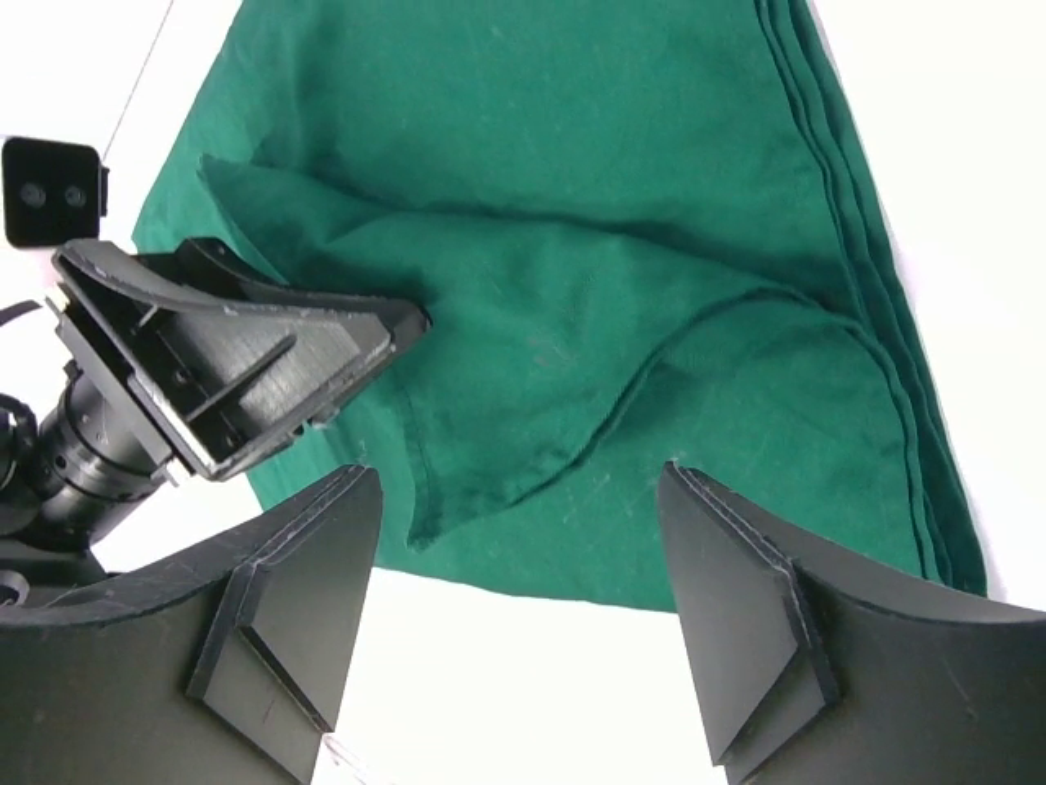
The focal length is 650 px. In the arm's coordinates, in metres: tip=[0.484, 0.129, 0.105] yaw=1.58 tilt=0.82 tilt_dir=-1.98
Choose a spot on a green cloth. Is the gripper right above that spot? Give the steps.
Green cloth: pixel (618, 195)
Spot straight below the gripper: (683, 358)
Gap right in the picture ~ -0.041 m
Gap up in the picture ~ 0.037 m
Picture right, in the arm's axes = (cos(yaw), sin(yaw)) = (cos(1.58), sin(1.58)) = (-0.009, 1.000)
Picture up, in the arm's axes = (-sin(yaw), cos(yaw)) = (-1.000, -0.009)
Move = gap right * picture right + gap up * picture up = -0.041 * (-0.009, 1.000) + 0.037 * (-1.000, -0.009) = (-0.037, -0.041) m
Target = tip + move = (0.484, 0.129) + (-0.037, -0.041) = (0.447, 0.088) m
Distance to move = sqrt((-0.037)**2 + (-0.041)**2) = 0.055 m
Lined up (within 0.02 m)? 0.055 >= 0.02, so no
